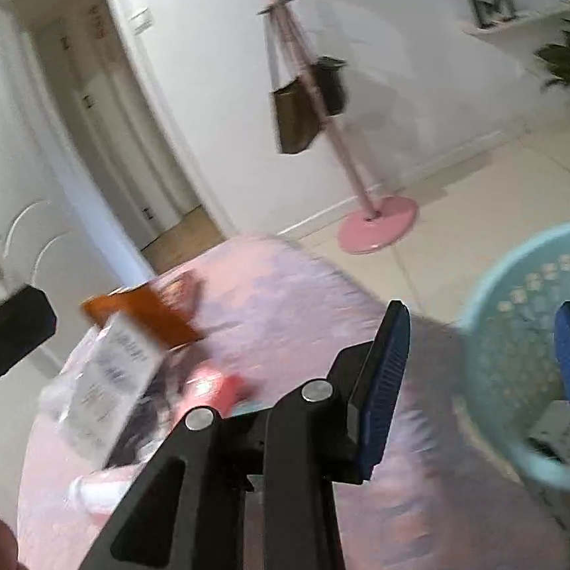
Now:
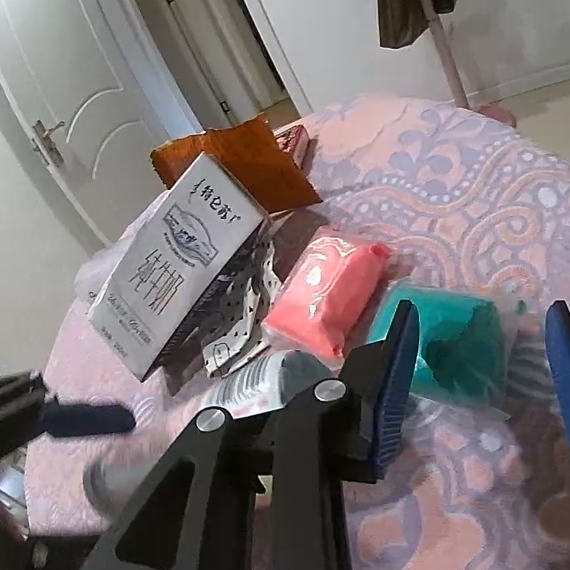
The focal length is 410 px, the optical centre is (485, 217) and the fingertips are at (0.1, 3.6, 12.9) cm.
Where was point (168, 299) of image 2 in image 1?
[110, 416]
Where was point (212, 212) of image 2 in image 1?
[130, 353]
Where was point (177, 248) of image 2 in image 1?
[110, 380]
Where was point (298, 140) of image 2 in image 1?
[187, 286]
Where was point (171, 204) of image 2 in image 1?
[101, 349]
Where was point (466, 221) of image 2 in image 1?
[293, 353]
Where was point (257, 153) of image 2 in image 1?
[155, 306]
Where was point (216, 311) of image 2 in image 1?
[144, 424]
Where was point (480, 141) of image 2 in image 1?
[305, 284]
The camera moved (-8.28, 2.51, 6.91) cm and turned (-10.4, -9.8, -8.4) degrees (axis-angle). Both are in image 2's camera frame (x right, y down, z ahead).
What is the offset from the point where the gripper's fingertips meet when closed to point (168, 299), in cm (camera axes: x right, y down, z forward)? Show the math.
Match in image 1: (110, 416)
Lens distortion: too large to triangulate
Depth ≈ 16.6 cm
Right of the camera ≈ -16.8 cm
Down from the camera ≈ 4.4 cm
From the fingertips = (right, down, depth) - fingertips = (-16.8, 4.4, 16.6) - (0.1, 3.6, 12.9) = (-16.9, 0.8, 3.7) cm
Between the fingers? no
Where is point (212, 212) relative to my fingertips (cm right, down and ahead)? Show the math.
Match in image 1: (130, 353)
Lens distortion: too large to triangulate
Depth ≈ 17.9 cm
Right of the camera ≈ -14.2 cm
Down from the camera ≈ -0.3 cm
From the fingertips = (right, down, depth) - fingertips = (-14.2, -0.3, 17.9) - (0.1, 3.6, 12.9) = (-14.3, -3.9, 5.0) cm
Between the fingers? no
